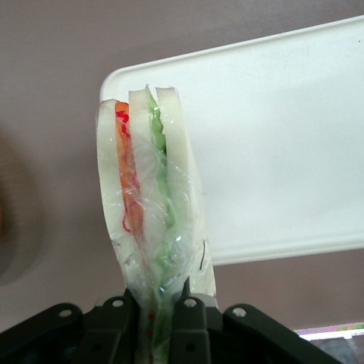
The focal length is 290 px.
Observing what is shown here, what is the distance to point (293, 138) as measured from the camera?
34.2 cm

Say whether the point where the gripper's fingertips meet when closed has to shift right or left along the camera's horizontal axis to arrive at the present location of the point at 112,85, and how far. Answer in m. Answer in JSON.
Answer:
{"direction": "left", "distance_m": 0.069}

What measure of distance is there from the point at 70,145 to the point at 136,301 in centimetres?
29.3

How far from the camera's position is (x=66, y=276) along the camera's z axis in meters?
0.445

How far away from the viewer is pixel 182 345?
0.280 ft

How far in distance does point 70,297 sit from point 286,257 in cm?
33.3

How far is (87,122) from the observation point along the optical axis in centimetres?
36.1

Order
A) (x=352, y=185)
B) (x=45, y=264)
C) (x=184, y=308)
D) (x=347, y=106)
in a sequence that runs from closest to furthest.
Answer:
1. (x=184, y=308)
2. (x=347, y=106)
3. (x=352, y=185)
4. (x=45, y=264)

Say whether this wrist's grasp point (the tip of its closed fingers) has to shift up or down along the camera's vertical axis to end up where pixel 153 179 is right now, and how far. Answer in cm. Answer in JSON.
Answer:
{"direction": "up", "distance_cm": 5.6}

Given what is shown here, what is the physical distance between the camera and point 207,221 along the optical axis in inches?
15.26

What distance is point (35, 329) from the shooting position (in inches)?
3.89

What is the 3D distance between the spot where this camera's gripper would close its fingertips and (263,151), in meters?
0.235

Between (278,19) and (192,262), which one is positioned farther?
(278,19)

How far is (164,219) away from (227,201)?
0.857 ft

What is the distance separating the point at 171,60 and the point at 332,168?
8.97 inches

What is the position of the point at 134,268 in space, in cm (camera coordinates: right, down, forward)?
(-2.0, 3.7, 12.3)

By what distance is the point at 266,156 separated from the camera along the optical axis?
35.3 cm

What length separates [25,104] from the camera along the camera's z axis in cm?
36.0

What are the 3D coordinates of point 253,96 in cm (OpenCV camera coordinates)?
(8.1, -9.6, 33.1)

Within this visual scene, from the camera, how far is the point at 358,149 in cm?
34.0

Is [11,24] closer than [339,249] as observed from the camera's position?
Yes

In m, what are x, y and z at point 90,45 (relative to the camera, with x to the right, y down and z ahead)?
(-0.102, -0.153, 0.330)

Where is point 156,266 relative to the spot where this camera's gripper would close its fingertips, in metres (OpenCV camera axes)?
(0.000, -0.020, -0.042)

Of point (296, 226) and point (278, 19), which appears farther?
point (296, 226)

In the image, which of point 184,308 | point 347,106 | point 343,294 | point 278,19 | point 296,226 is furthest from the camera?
point 343,294

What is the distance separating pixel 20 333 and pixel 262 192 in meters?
0.315

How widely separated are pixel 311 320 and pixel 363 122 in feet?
0.958
